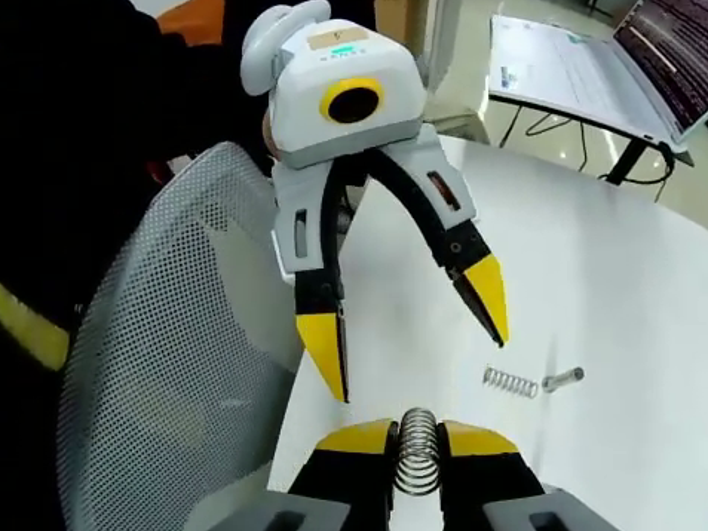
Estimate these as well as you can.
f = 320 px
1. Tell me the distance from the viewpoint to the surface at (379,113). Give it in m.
Roughly 0.120 metres.
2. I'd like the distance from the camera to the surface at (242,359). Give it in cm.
Somewhere near 26.6 centimetres.
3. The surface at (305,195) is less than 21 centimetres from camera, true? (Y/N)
Y
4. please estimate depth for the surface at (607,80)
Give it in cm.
About 26.6 centimetres.
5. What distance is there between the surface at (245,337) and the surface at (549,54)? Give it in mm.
Close to 518 millimetres.
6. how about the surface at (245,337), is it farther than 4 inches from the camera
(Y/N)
Y
